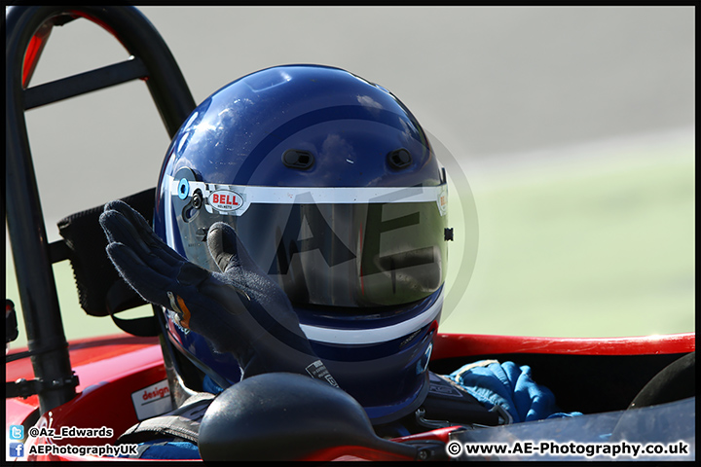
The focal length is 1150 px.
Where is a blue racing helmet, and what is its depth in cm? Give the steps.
Location: (317, 220)
Edges: (236, 83), (423, 398)
Size in pixels = sqrt((423 - 236)**2 + (398 - 83)**2) = 366 px
Actual size ~ 32.2 cm
Distance = focal length * actual size / size in pixels = 1150 * 32.2 / 366 = 101.2 cm
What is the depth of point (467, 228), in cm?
111.0
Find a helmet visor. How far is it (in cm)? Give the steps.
Location: (323, 237)
Edges: (173, 214), (444, 255)
Size in pixels = sqrt((444 - 173)**2 + (255 - 214)**2) = 274 px
Actual size ~ 23.5 cm
Distance = focal length * actual size / size in pixels = 1150 * 23.5 / 274 = 98.6 cm
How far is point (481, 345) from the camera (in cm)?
129.6
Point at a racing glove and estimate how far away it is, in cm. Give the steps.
Location: (214, 296)
Edges: (101, 218), (335, 381)
Size in pixels = sqrt((335 - 101)**2 + (381 - 218)**2) = 285 px
Actual size ~ 23.1 cm
Distance = focal length * actual size / size in pixels = 1150 * 23.1 / 285 = 93.2 cm
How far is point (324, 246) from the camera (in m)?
0.979
